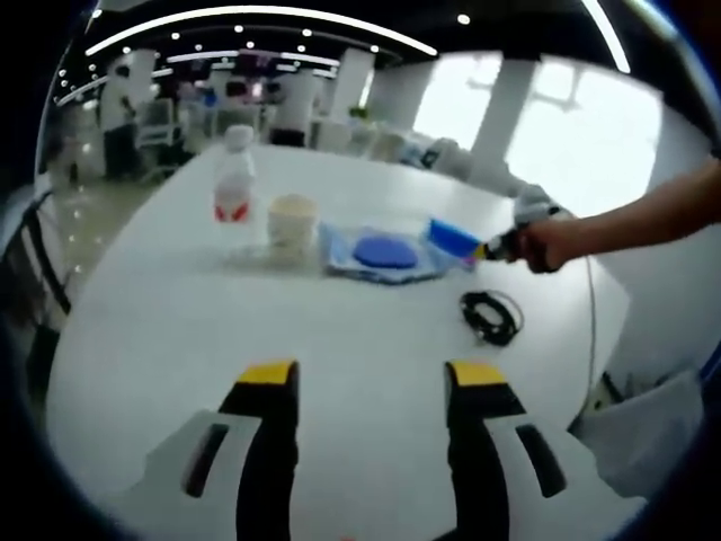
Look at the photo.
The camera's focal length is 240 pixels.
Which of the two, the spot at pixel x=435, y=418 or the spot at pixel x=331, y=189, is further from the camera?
The spot at pixel x=331, y=189 is deeper.
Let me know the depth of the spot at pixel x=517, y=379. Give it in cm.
It's 24.8 cm away.
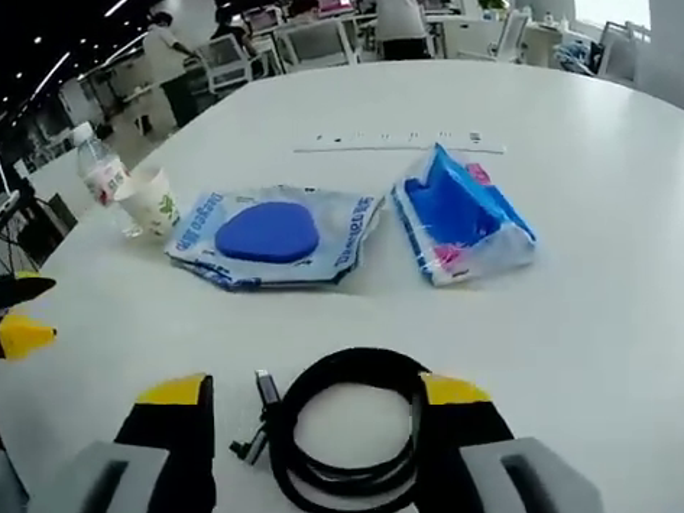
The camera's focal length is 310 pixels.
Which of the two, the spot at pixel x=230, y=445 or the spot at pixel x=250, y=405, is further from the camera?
The spot at pixel x=250, y=405 is deeper.
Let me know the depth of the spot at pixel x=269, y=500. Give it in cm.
It's 13.1 cm away.
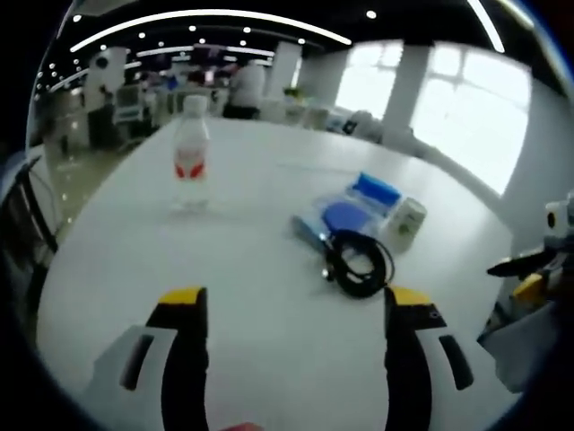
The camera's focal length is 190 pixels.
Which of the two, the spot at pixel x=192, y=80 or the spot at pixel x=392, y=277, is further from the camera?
The spot at pixel x=192, y=80 is deeper.
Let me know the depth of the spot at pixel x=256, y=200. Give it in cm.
It's 33.7 cm away.
